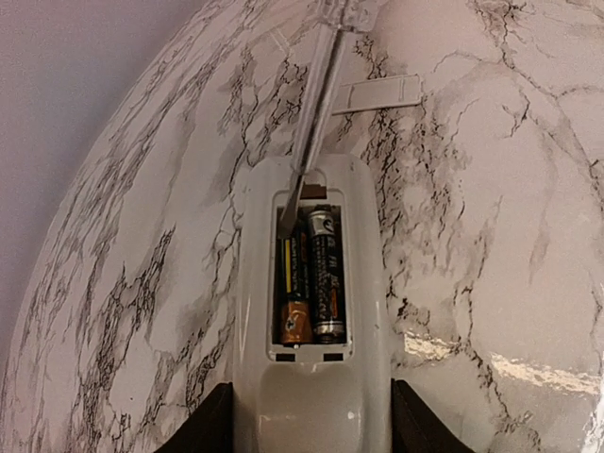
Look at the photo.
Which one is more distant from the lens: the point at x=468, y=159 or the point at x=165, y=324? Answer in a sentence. Comparing the point at x=165, y=324 and the point at x=468, y=159, the more distant object is the point at x=165, y=324.
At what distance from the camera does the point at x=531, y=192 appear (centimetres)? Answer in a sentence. The range from the camera to the point at x=531, y=192 is 10.2 cm.
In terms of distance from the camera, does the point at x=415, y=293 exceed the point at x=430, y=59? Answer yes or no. No
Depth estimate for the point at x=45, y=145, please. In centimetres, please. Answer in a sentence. The estimated depth of the point at x=45, y=145 from the camera is 35.2 cm.
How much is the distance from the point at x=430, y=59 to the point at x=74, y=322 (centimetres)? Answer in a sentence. The distance of the point at x=430, y=59 from the point at x=74, y=322 is about 32.9 cm.
